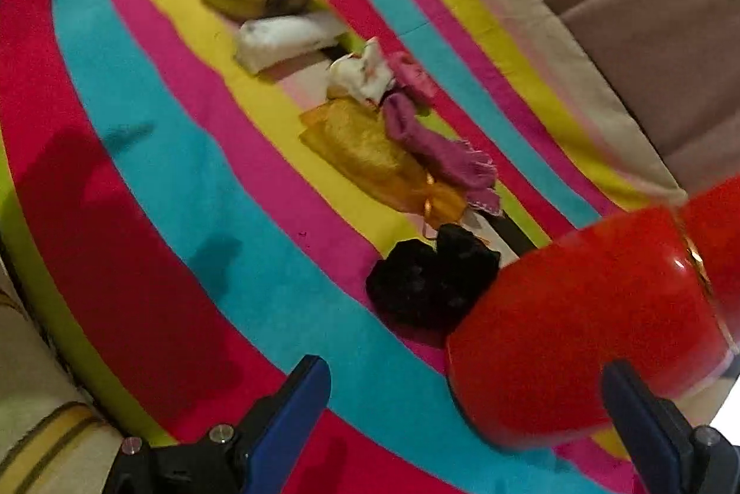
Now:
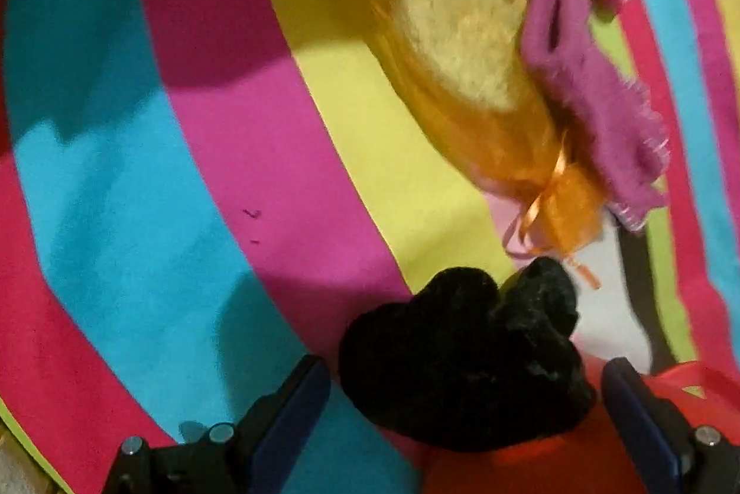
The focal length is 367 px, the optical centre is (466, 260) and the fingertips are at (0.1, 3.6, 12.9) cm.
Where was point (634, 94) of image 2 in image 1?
[461, 144]
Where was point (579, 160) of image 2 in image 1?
[440, 177]
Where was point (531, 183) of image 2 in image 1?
[422, 195]
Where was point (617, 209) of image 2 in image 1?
[479, 206]
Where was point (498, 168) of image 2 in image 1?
[403, 193]
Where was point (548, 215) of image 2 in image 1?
[436, 207]
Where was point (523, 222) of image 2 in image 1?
[426, 218]
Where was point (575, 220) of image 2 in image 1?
[451, 204]
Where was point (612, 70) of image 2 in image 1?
[440, 136]
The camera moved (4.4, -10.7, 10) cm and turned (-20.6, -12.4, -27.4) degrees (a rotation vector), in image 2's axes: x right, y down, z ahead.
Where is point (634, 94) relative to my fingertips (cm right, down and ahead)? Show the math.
Same point in image 1: (461, 144)
Lens distortion: too large to triangulate
Estimated depth ≈ 19.7 cm
Right of the camera ≈ 10.6 cm
Down from the camera ≈ -10.5 cm
Offset = (right, down, depth) − fingertips = (10.6, -10.5, 19.7) − (0.1, 3.6, 12.9) = (10.5, -14.1, 6.8) cm
If I closed now, would that point be between the fingertips? no
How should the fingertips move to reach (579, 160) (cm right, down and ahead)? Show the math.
Same point in image 1: (440, 177)
Lens distortion: small
With the camera's turn undone = (440, 177) rotated by (20.6, 12.4, 27.4) degrees = (605, 37)
Parallax in y = 37 − 160 = -123 px
Pixels from centre = 37 − 260 = -223 px
Depth = (focal length × move down − pixels from centre × move ahead) ÷ parallax = (367 × (-10.7) − (-223) × 10) ÷ (-123) = (-3926.9 − (-2230)) ÷ (-123) = -1696.9 ÷ (-123) = 13.8 cm
Right of the camera ≈ 4.5 cm
Down from the camera ≈ -4.0 cm
Offset = (right, down, depth) − fingertips = (4.5, -4.0, 13.8) − (0.1, 3.6, 12.9) = (4.4, -7.6, 0.9) cm
If I closed now, would that point be between the fingertips? no
